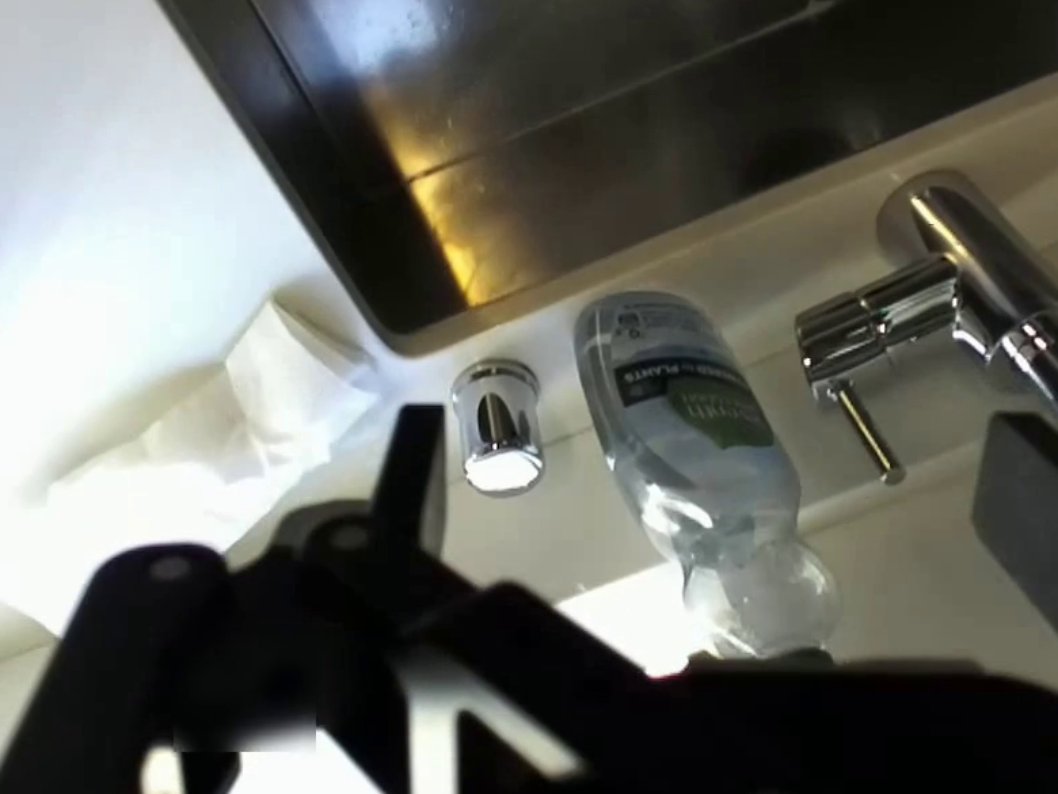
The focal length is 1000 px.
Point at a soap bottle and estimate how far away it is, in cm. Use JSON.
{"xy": [708, 482], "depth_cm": 41.1}
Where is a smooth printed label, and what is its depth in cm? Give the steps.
Position in the image: (701, 392)
Endpoints: (625, 363), (768, 426)
Apparent span = √((768 − 625)² + (426 − 363)²) = 156 px
Real span ≈ 7.1 cm
Distance from the camera = focal length × real span / apparent span = 1000 × 7.1 / 156 = 45.5 cm
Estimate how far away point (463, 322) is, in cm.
52.4
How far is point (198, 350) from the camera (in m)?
0.475
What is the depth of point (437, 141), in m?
0.628
